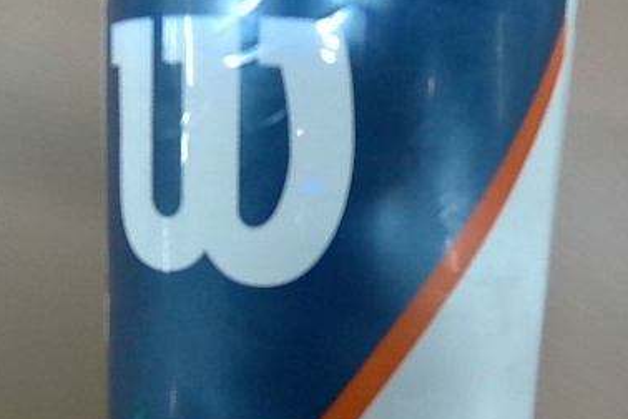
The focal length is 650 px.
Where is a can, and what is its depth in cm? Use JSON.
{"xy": [343, 32], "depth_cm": 7.8}
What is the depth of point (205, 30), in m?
0.080
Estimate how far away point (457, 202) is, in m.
0.085
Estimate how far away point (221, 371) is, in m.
0.084
